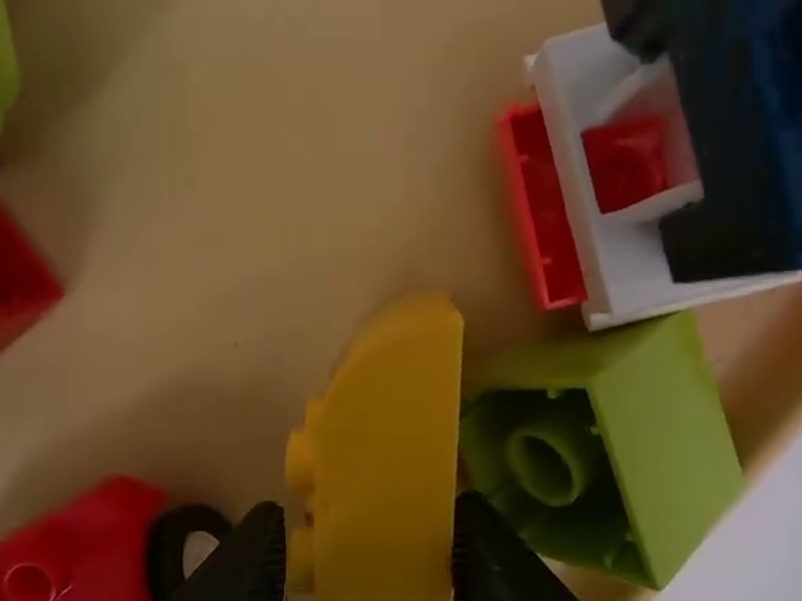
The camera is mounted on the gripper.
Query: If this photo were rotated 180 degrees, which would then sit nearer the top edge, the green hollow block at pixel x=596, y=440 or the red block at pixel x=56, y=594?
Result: The red block
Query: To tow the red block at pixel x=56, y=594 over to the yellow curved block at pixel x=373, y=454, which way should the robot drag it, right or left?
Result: Right
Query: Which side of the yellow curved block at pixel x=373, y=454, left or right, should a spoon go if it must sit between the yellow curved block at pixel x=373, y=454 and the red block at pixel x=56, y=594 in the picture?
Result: Left
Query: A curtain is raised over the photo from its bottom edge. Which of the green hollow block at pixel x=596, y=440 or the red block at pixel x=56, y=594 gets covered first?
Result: The red block
